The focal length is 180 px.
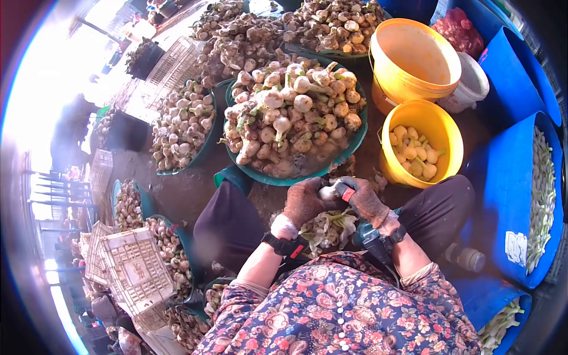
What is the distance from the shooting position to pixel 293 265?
41.1 centimetres

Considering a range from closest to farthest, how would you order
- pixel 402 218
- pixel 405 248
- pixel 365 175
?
pixel 405 248
pixel 402 218
pixel 365 175

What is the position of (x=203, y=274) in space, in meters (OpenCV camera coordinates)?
(-0.563, 0.553, 0.892)

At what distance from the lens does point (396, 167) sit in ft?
1.446

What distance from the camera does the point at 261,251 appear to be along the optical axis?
355 millimetres

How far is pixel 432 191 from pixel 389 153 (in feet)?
0.510

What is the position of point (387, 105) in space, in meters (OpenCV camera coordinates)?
(0.323, -0.274, 0.553)

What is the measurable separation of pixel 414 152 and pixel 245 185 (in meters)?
0.619

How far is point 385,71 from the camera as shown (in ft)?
1.384

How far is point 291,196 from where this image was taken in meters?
0.391

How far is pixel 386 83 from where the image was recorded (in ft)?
1.567

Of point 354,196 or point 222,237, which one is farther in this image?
point 222,237

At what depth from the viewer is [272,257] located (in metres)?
0.343

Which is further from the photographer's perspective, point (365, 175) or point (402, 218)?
point (365, 175)

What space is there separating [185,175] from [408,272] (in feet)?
3.719

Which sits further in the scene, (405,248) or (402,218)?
(402,218)

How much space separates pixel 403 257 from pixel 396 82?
0.456 m

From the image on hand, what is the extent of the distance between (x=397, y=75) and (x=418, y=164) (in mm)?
329

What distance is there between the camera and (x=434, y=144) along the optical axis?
51.6cm

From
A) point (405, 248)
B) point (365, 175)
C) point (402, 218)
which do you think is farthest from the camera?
point (365, 175)

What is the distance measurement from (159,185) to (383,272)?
1.367m

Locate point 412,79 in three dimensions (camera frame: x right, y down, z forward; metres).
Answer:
(0.303, -0.271, 0.353)

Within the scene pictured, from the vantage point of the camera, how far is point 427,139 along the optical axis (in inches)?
21.38
